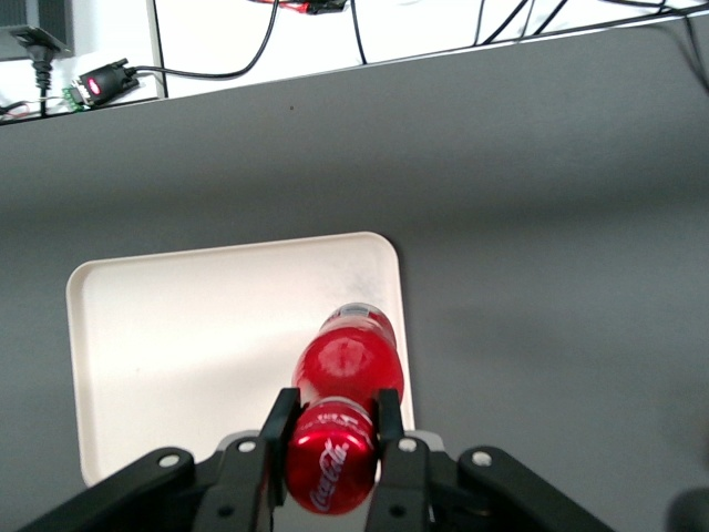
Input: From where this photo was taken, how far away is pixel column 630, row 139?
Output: 44.2 centimeters.
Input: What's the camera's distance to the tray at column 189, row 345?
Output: 46.8 centimeters.
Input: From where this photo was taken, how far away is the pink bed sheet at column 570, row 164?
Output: No pink bed sheet visible.
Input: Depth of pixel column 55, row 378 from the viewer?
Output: 47.9 centimeters.
